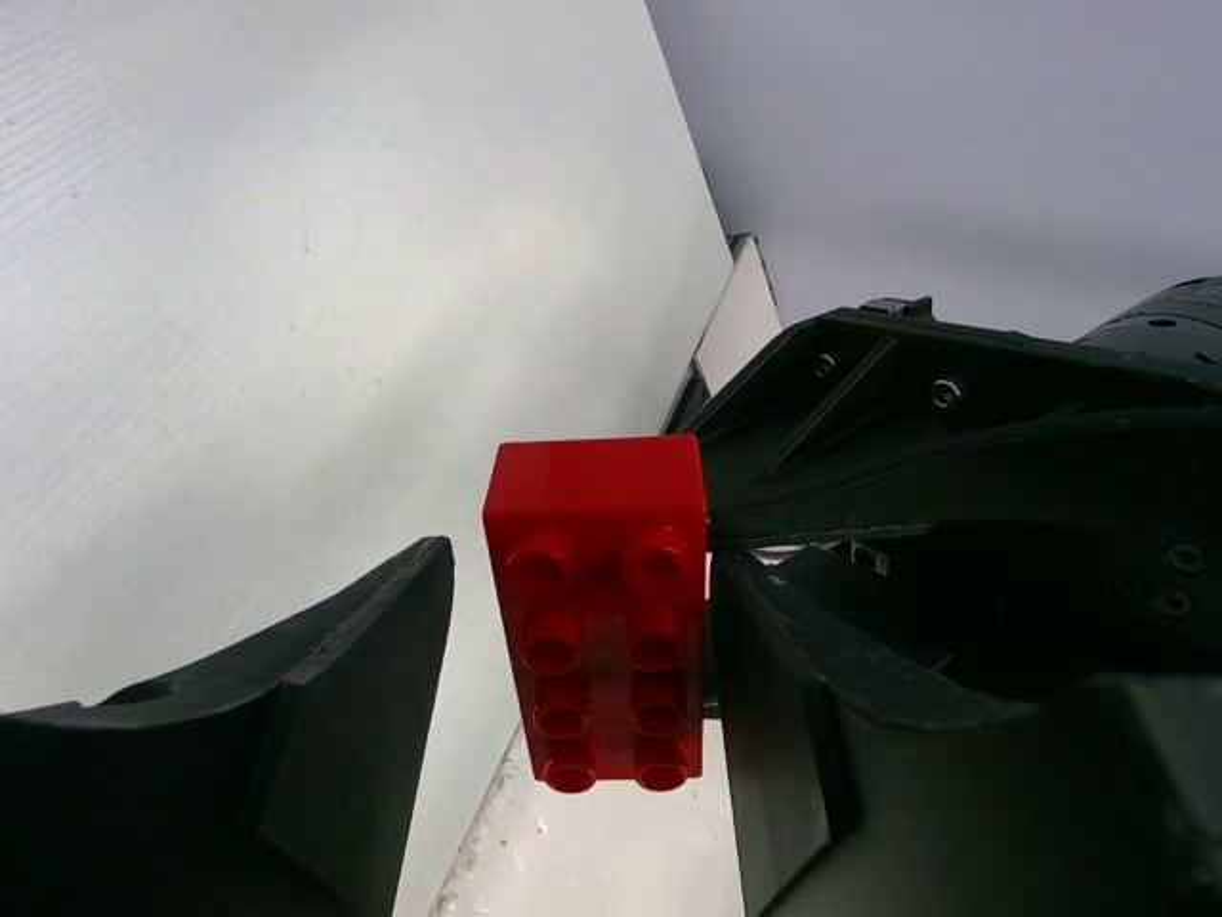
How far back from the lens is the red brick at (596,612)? 12.1 centimetres
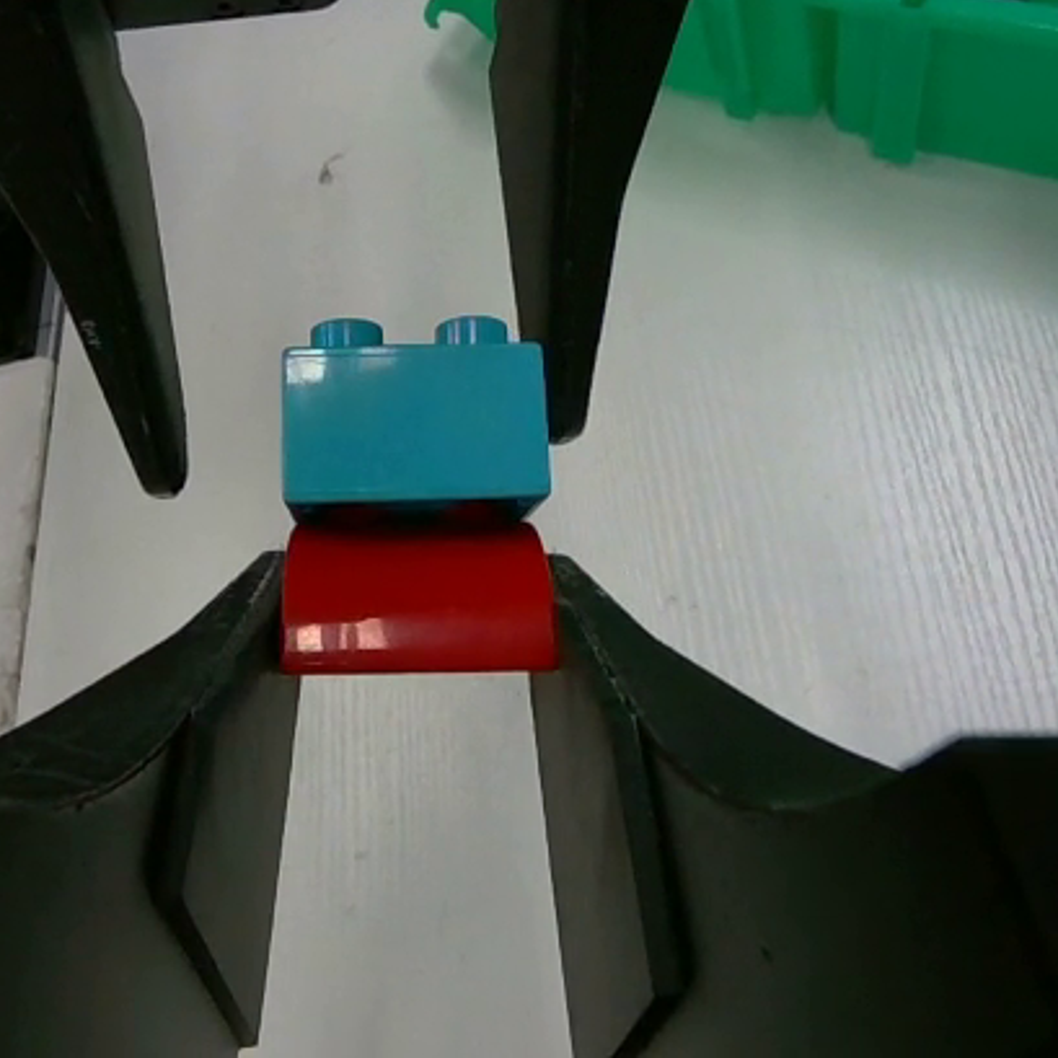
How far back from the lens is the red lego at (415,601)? 11.7 centimetres
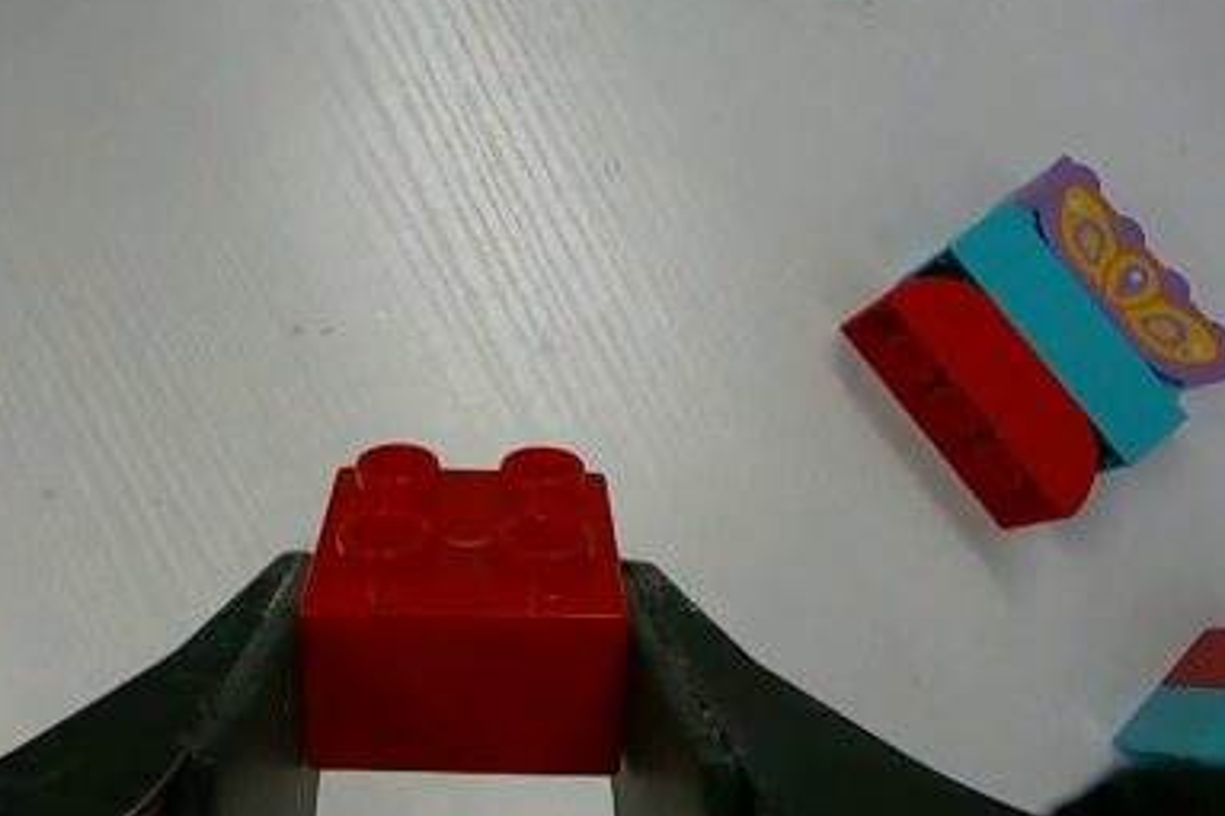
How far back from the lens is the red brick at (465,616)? 11.8 centimetres
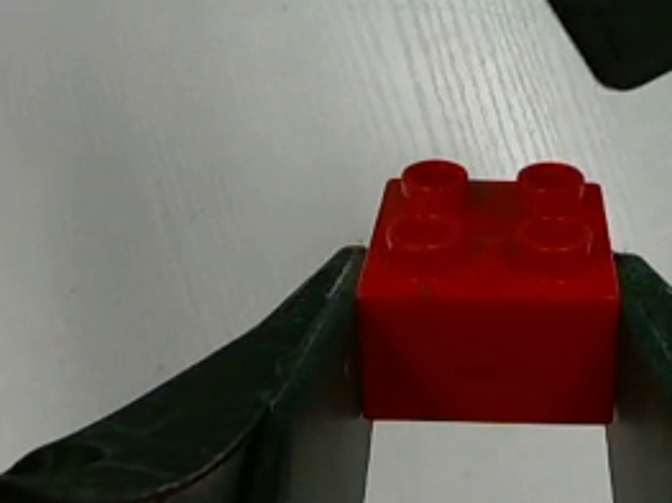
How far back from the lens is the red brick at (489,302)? 11.9 centimetres
